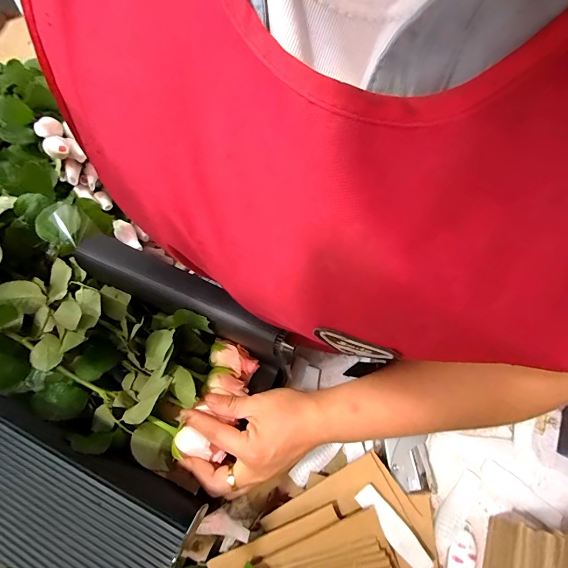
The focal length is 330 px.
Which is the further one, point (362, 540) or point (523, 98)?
point (362, 540)

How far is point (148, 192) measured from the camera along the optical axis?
0.540ft

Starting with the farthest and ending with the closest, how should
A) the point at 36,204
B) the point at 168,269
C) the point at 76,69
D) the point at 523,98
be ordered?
the point at 36,204, the point at 168,269, the point at 76,69, the point at 523,98

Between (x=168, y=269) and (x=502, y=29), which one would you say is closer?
(x=502, y=29)

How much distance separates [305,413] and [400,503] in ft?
0.545

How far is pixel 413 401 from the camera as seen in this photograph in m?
0.264

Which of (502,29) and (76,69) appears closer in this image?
(502,29)

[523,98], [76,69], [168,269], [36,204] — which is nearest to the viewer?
[523,98]

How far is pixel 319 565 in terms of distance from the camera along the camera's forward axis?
31.8 cm

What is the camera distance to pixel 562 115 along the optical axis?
0.097 m

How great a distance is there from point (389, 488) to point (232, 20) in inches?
15.97

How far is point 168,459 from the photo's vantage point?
1.015 feet

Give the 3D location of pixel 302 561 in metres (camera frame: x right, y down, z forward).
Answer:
(0.018, 0.273, 0.320)

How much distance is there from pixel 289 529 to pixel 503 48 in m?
0.403

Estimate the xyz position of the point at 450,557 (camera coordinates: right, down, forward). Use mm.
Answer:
(178, 292, 348)

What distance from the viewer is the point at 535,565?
28.7 centimetres

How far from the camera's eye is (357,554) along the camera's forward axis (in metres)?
0.320

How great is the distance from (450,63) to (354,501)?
38.5 cm

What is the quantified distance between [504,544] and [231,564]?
27.8 centimetres

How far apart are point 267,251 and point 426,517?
36.5 centimetres

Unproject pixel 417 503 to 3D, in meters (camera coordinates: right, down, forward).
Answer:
(0.142, 0.233, 0.347)

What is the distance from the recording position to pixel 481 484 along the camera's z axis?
0.375m

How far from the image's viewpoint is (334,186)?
10.6 cm
